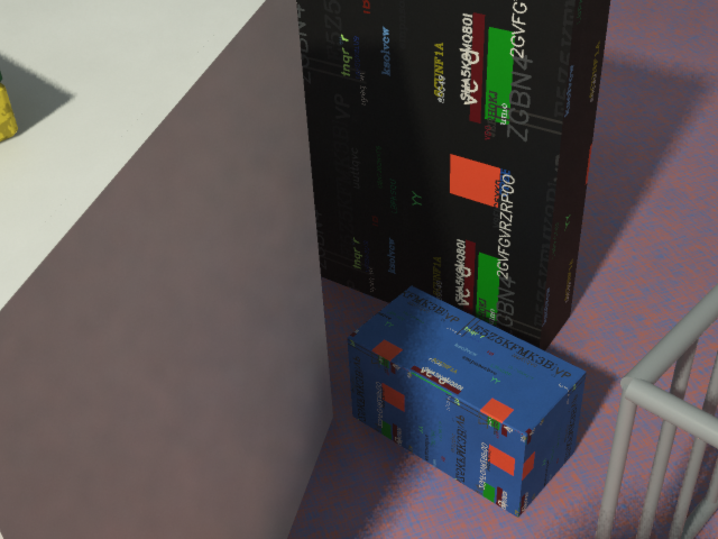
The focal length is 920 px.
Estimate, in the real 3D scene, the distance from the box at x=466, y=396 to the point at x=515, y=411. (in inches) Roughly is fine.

1 in

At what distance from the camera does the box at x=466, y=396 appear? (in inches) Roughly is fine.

21 in

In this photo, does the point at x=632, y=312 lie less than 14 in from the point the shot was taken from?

no

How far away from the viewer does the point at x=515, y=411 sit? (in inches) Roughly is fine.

20 in

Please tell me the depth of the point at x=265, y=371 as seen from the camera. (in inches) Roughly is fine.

18 in

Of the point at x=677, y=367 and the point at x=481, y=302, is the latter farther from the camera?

yes

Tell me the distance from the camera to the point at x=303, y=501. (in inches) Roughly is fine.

22 in

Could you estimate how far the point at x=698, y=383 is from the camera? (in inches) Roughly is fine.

25 in

